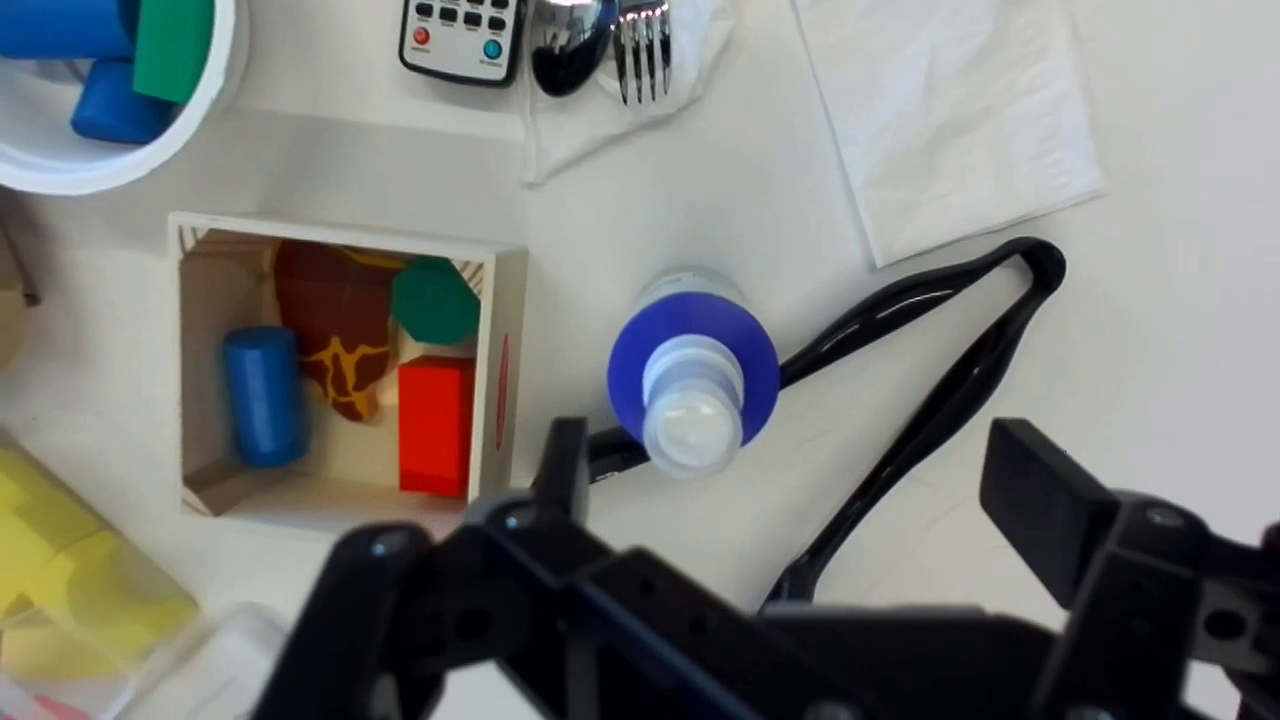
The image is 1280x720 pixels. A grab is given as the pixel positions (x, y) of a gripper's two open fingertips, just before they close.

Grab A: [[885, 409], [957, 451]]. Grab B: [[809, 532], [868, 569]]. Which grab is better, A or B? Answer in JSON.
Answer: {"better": "A", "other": "off_balance"}

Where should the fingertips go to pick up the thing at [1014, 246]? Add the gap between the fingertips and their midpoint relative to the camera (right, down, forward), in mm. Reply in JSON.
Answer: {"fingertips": [[847, 285], [975, 417]], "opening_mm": 89, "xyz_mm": [126, -5, 345]}

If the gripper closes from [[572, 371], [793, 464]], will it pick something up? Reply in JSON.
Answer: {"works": true}

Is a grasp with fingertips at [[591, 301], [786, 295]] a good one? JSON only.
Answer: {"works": false, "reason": "misses"}

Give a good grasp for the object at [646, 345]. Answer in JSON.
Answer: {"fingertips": [[557, 411], [819, 362]]}

